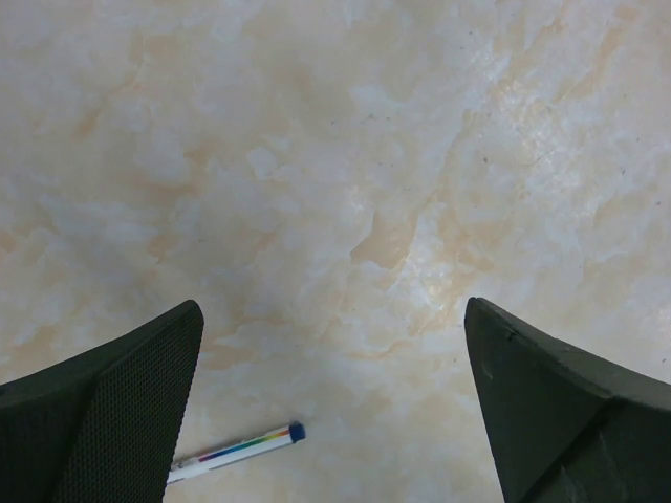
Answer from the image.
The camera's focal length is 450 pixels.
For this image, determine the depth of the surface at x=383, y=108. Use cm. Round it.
I'd estimate 24 centimetres.
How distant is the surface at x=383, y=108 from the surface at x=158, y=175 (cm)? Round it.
Straight line: 12 centimetres.
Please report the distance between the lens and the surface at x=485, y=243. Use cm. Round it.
It's roughly 25 centimetres from the lens.
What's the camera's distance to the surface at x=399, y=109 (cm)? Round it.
That's 24 centimetres.
